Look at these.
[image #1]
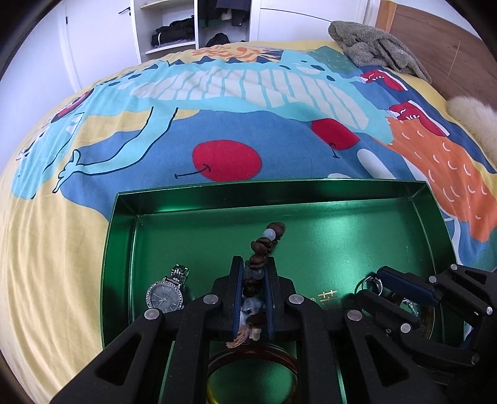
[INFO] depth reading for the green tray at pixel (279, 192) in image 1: 14.2 centimeters
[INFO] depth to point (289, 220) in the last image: 15.0 centimeters
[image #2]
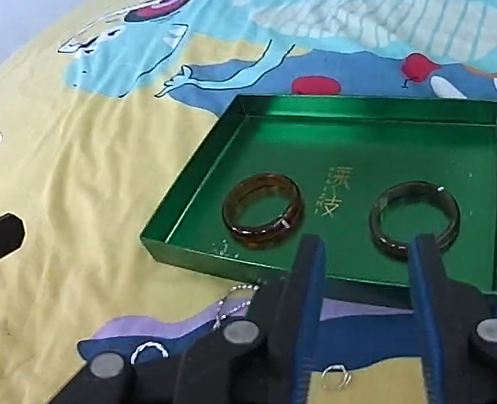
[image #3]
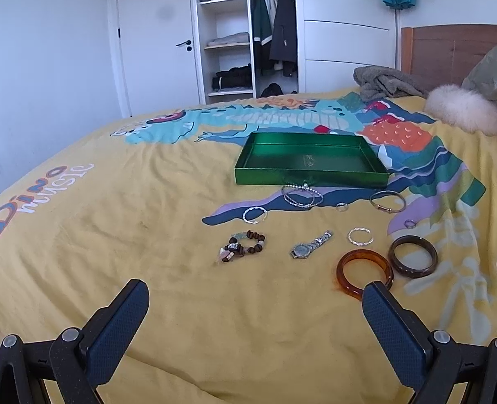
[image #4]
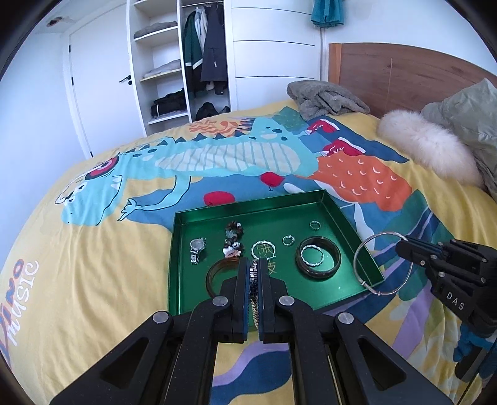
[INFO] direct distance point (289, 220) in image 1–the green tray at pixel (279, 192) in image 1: 2.4 centimeters
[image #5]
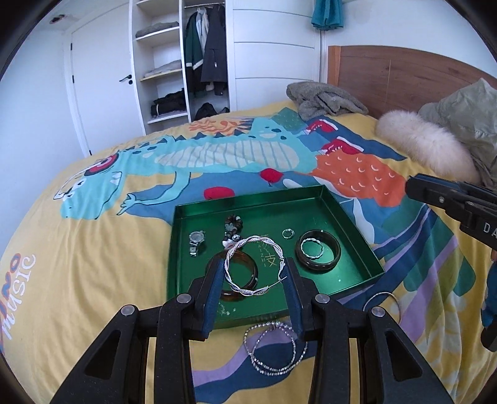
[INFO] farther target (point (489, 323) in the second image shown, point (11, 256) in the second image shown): point (11, 256) in the second image shown
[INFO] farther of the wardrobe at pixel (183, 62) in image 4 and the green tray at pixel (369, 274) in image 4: the wardrobe
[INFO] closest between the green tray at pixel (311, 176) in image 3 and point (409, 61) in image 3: the green tray at pixel (311, 176) in image 3
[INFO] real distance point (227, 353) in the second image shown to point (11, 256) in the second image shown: 49.9 centimeters
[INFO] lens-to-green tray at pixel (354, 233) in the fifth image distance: 29.1 centimeters
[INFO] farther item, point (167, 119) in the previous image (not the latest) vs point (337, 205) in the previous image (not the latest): point (167, 119) in the previous image (not the latest)
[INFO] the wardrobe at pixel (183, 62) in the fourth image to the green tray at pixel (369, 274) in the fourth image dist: 158.9 centimeters
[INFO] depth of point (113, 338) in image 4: 18.3 centimeters
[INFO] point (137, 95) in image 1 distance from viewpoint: 26.8 centimeters
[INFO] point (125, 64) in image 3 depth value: 214.4 centimeters
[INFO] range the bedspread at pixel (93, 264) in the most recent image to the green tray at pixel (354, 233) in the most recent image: 48.3 centimeters
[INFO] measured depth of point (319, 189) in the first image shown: 14.3 centimeters
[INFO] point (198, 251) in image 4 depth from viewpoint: 29.5 centimeters
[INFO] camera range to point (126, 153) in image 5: 65.2 centimeters
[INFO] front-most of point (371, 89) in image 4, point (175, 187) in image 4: point (175, 187) in image 4
